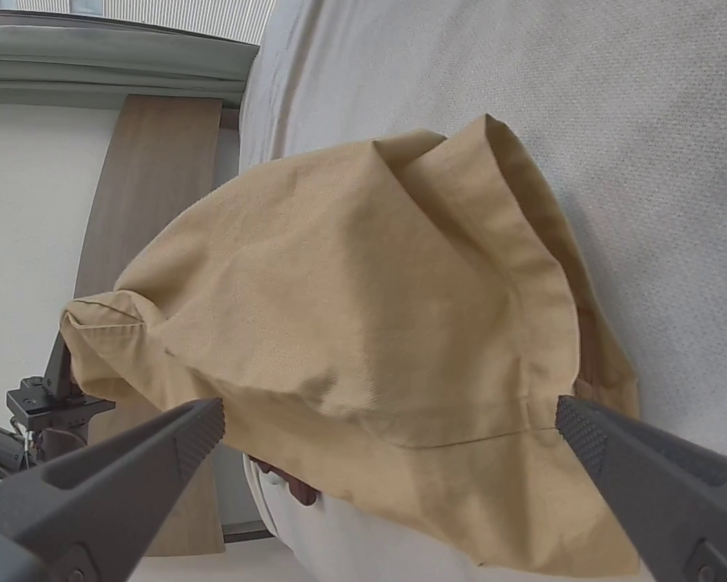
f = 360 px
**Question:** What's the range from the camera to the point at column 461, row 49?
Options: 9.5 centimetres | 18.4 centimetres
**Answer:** 18.4 centimetres

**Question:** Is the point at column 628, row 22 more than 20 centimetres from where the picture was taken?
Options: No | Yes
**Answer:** No

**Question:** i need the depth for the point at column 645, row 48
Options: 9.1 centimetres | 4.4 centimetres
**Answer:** 9.1 centimetres

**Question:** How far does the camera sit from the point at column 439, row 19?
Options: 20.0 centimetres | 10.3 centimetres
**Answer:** 20.0 centimetres

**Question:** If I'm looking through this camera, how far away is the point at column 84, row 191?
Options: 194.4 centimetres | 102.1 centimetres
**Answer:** 102.1 centimetres

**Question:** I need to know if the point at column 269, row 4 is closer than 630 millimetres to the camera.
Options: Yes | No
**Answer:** No

